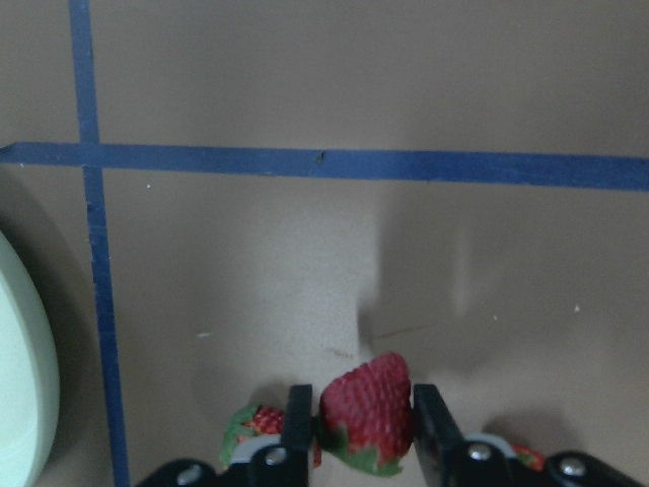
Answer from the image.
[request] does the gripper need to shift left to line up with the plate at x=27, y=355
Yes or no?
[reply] yes
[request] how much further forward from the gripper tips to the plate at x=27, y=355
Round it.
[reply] 3 cm
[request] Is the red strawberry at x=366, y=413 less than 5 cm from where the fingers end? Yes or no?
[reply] yes
